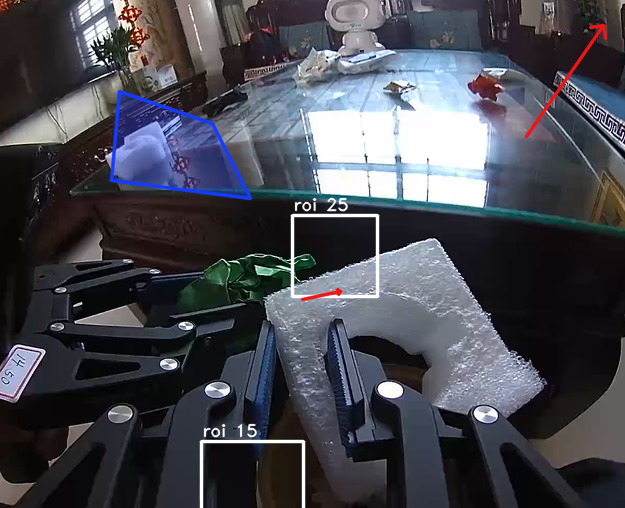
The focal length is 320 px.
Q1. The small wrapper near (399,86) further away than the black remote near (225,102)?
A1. No

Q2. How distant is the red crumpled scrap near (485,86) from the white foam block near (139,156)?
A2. 613 mm

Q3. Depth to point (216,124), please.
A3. 596 mm

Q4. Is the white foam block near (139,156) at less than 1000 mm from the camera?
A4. Yes

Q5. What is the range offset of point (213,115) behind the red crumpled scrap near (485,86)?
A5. 205 mm

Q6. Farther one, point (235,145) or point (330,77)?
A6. Point (330,77)

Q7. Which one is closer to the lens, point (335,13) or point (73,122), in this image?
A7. Point (335,13)

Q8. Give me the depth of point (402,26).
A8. 1797 mm

